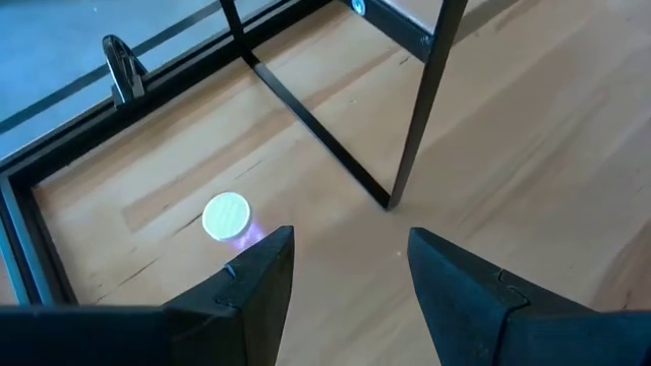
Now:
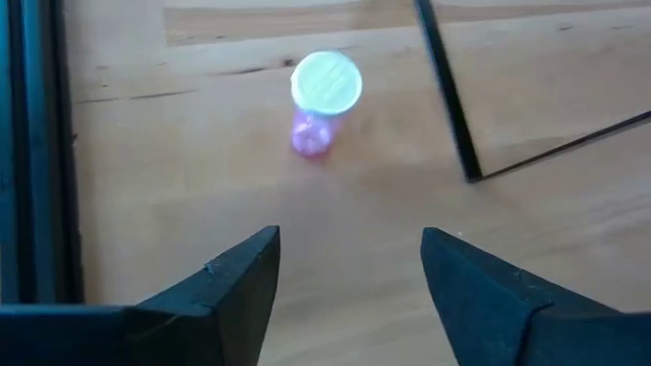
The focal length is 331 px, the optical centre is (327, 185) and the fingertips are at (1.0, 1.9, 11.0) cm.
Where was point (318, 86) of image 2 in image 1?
[220, 222]
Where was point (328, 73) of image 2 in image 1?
[223, 210]
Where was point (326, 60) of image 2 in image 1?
[218, 202]
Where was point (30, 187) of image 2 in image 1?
out of view
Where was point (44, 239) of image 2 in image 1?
out of view
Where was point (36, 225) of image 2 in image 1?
out of view
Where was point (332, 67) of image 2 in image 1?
[224, 205]
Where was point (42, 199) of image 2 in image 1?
out of view
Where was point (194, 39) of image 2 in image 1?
[148, 219]
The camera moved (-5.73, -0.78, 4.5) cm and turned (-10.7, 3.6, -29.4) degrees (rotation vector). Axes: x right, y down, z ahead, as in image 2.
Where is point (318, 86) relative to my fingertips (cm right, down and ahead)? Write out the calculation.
Same point in image 1: (220, 222)
Lens distortion: small
With the camera's turn undone = (220, 222) rotated by (10.7, -3.6, 29.4) degrees = (207, 98)
Parallax in x = 207 - 318 = -111 px
Pixels from centre = 207 - 327 = -120 px
Depth = (focal length · move right - pixels from centre · move ahead) / parallax = (331 · (-5.73) - (-120) · 4.5) / (-111) = (-1896.63 - (-540)) / (-111) = -1356.63 / (-111) = 12.2 cm
Right of the camera = (x - centre x) · depth / focal length = (318 - 327) · 12.2 / 331 = -0.3 cm
Down from the camera = (y - centre y) · depth / focal length = (86 - 185) · 12.2 / 331 = -3.6 cm
Offset = (right, down, depth) - fingertips = (-0.3, -3.6, 12.2) - (1.0, 1.9, 11.0) = (-1.3, -5.5, 1.2) cm
Between the fingers? no
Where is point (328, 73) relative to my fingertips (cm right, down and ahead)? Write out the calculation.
Same point in image 1: (223, 210)
Lens distortion: small
With the camera's turn undone = (223, 210) rotated by (10.7, -3.6, 29.4) degrees = (215, 88)
Parallax in x = 215 - 328 = -113 px
Pixels from centre = 215 - 327 = -112 px
Depth = (focal length · move right - pixels from centre · move ahead) / parallax = (331 · (-5.73) - (-112) · 4.5) / (-113) = (-1896.63 - (-504)) / (-113) = -1392.63 / (-113) = 12.3 cm
Right of the camera = (x - centre x) · depth / focal length = (328 - 327) · 12.3 / 331 = 0.0 cm
Down from the camera = (y - centre y) · depth / focal length = (73 - 185) · 12.3 / 331 = -4.2 cm
Offset = (right, down, depth) - fingertips = (0.0, -4.2, 12.3) - (1.0, 1.9, 11.0) = (-1.0, -6.1, 1.3) cm
Between the fingers? no
